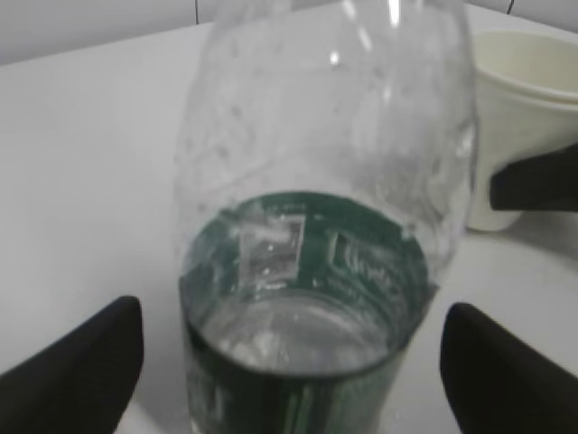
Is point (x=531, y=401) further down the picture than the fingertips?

yes

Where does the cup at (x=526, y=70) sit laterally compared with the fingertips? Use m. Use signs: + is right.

0.126

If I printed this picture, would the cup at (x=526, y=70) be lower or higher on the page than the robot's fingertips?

higher

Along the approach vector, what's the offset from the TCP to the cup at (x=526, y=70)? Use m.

0.154

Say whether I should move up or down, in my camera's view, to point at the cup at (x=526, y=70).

up

